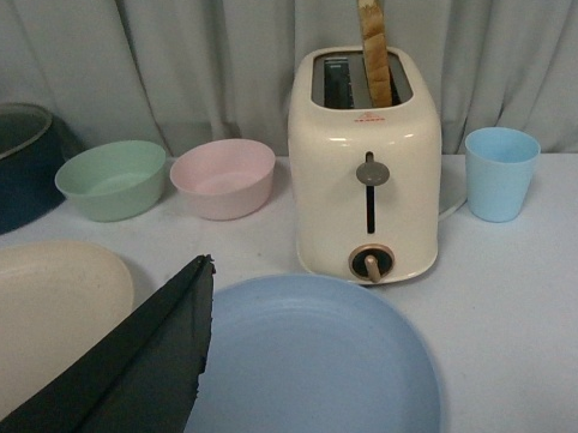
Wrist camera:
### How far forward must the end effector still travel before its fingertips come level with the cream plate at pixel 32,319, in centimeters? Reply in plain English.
20 centimetres forward.

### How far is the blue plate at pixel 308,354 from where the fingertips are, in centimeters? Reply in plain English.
31 centimetres away.

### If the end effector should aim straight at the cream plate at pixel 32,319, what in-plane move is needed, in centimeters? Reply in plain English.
28 centimetres to the left and 26 centimetres down in the gripper's own frame.

